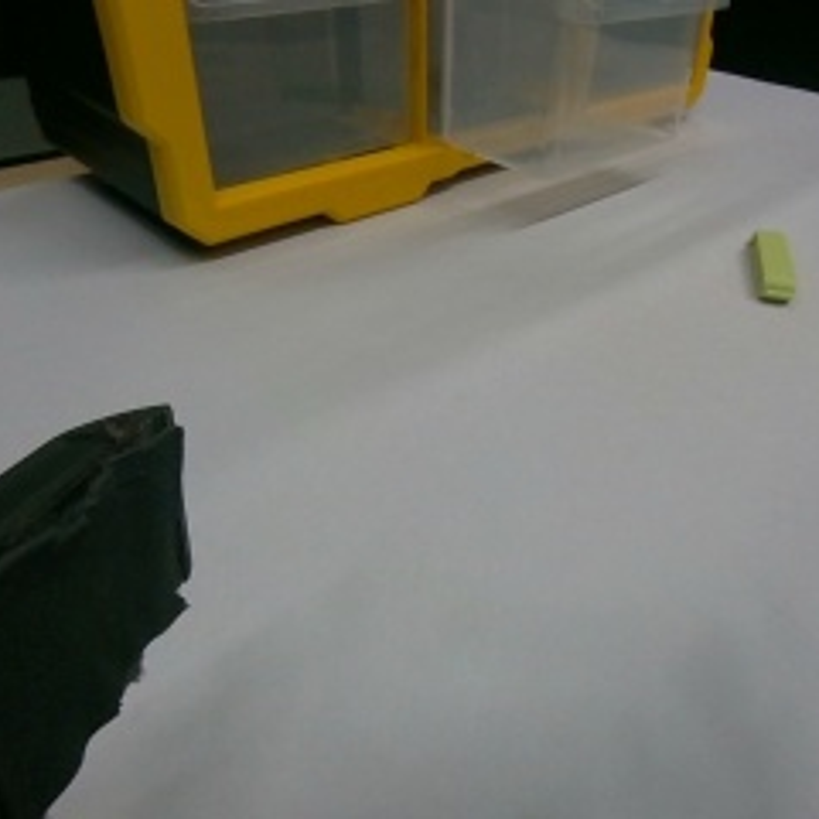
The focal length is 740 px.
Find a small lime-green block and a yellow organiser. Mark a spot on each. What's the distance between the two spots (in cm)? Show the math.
Small lime-green block: pixel (769, 243), depth: about 32.9 cm
Yellow organiser: pixel (267, 114), depth: about 31.0 cm
Gap in the image plane: about 22.5 cm
Depth gap = 32.9 - 31.0 = 1.9 cm
Straight-line distance = sqrt(gap in the image plane^2 + depth gap^2) = sqrt(22.5^2 + 1.9^2) = 22.6 cm
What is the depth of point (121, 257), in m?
0.307
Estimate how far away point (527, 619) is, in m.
0.171
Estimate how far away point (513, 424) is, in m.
0.230
